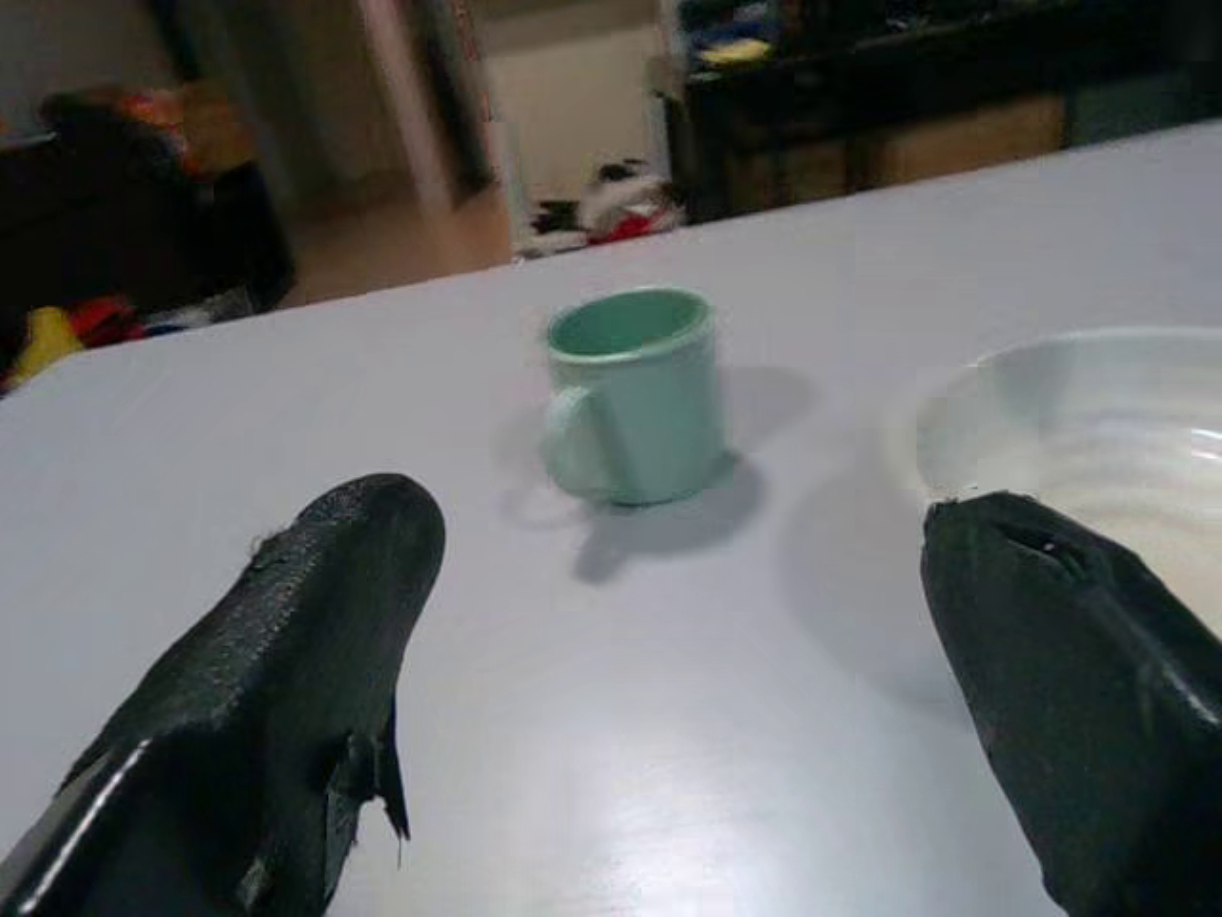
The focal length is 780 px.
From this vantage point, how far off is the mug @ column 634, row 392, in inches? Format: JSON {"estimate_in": 12.6}
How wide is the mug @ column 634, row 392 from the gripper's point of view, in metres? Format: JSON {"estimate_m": 0.077}
